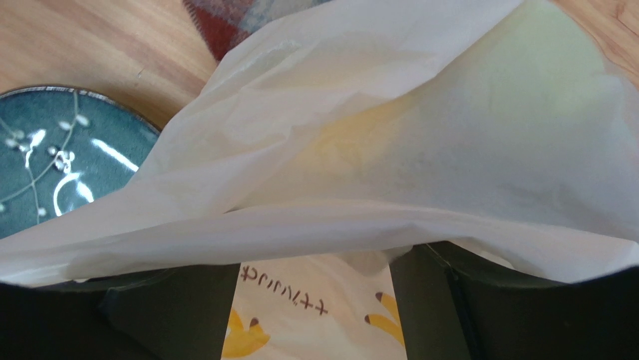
* **the translucent beige plastic bag located at column 382, row 138 from gripper fingertips:** 7 centimeters.
* **the dark teal plate located at column 76, row 140 left-right offset:** Left 18 centimeters.
